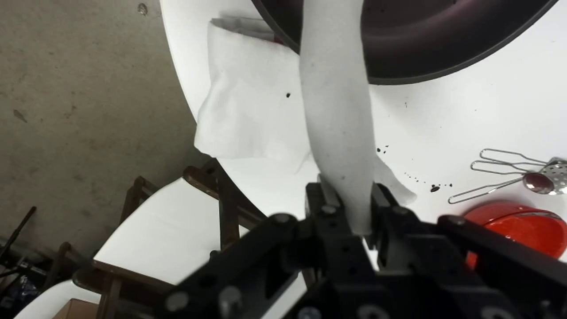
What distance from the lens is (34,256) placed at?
1598 mm

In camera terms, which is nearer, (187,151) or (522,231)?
(522,231)

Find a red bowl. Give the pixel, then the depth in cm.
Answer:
(531, 235), 49.8 cm

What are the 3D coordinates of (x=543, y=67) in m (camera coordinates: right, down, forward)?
(0.310, -0.110, 0.388)

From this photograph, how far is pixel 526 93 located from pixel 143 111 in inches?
44.79

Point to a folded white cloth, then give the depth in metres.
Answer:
[248,102], 0.350 metres

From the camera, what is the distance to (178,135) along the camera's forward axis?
126.4cm

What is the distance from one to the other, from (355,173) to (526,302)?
0.071 metres

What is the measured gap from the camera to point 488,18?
324 mm

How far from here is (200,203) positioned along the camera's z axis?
92.0cm

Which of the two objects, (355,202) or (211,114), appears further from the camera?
(211,114)

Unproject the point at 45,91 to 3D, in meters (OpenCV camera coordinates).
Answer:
(-0.829, -0.238, 1.136)

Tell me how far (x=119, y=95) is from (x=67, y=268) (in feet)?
3.195

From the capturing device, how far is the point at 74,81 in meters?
1.119

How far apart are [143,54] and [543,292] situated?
1.183 m

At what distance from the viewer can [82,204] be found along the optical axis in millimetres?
1448

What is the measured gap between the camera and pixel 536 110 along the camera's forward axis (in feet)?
1.384

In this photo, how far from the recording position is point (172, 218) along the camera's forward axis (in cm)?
96.0

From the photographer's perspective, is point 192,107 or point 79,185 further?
point 79,185
